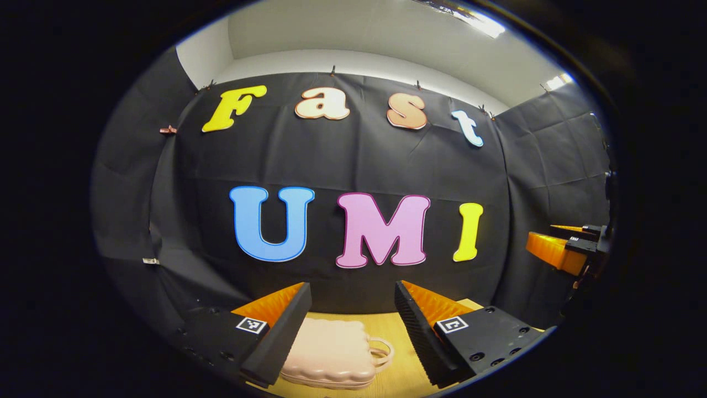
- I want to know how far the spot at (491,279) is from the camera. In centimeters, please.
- 66 centimeters.
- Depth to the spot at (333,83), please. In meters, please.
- I'd say 0.74 meters.
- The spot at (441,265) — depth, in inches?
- It's about 26 inches away.
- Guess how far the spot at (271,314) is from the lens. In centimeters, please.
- About 8 centimeters from the camera.
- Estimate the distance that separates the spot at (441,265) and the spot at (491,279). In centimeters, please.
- Somewhere around 43 centimeters.
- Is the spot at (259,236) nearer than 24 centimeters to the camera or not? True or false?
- false
